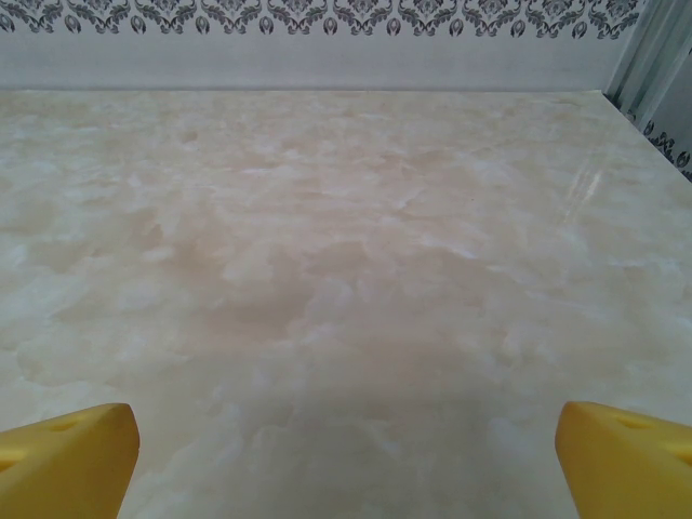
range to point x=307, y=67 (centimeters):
42.0
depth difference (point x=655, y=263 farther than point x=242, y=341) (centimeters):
4.1
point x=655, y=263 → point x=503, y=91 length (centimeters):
26.1
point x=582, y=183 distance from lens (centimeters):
30.0
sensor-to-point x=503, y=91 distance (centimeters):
43.6
